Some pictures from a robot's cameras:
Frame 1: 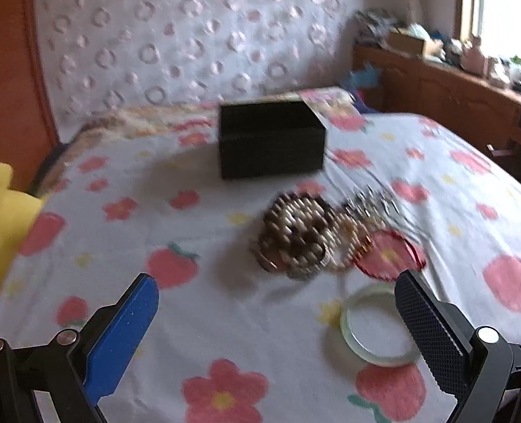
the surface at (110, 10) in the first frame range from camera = 146.2 centimeters
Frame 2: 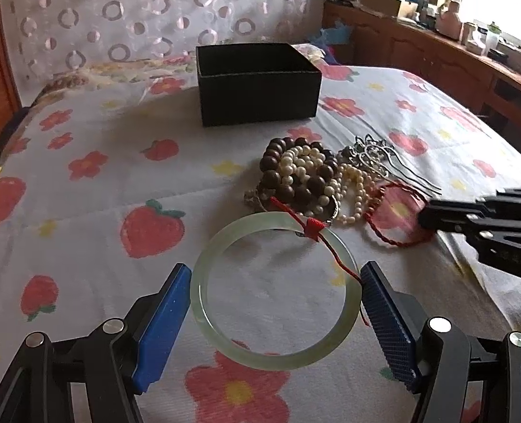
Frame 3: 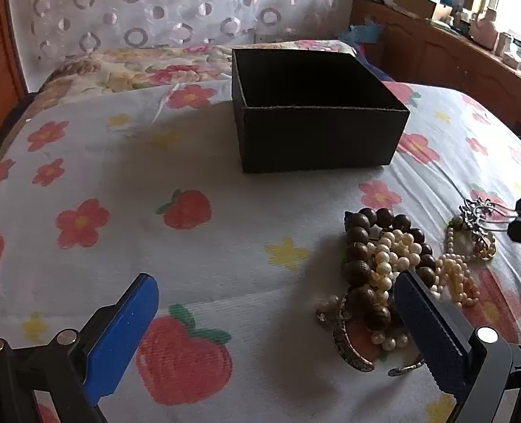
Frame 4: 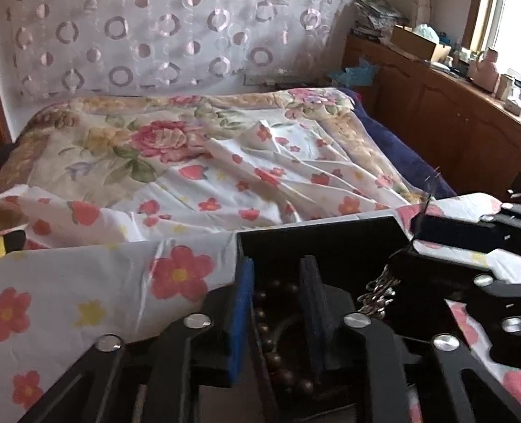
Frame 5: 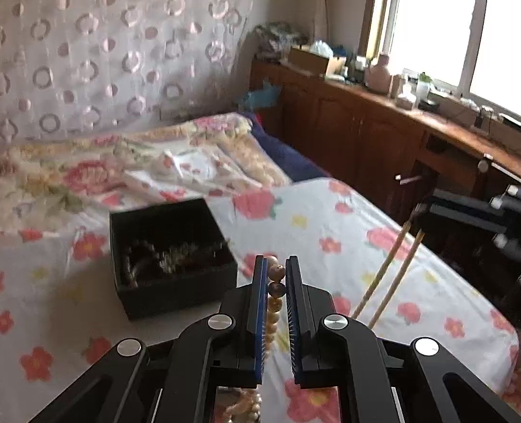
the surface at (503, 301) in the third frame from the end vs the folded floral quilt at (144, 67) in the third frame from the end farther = The folded floral quilt at (144, 67) in the third frame from the end
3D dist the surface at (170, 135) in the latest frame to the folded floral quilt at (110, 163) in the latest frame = 33.1 centimeters
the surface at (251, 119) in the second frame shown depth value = 29.8 centimeters
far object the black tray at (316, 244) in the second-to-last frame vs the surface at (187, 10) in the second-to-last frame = The surface at (187, 10) in the second-to-last frame
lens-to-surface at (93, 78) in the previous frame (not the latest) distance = 148.8 centimeters
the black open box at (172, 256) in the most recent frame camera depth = 33.8 centimeters
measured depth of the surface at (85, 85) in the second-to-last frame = 149.5 centimeters
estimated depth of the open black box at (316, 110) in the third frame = 18.2 centimeters
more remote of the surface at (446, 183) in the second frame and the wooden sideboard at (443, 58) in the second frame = The wooden sideboard at (443, 58) in the second frame
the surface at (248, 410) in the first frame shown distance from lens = 14.9 centimeters
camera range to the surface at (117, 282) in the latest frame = 25.7 centimeters
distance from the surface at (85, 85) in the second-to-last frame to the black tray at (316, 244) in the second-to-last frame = 190.6 centimeters
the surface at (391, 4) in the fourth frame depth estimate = 163.5 centimeters
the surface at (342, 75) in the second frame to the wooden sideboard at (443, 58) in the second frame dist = 119.7 centimeters
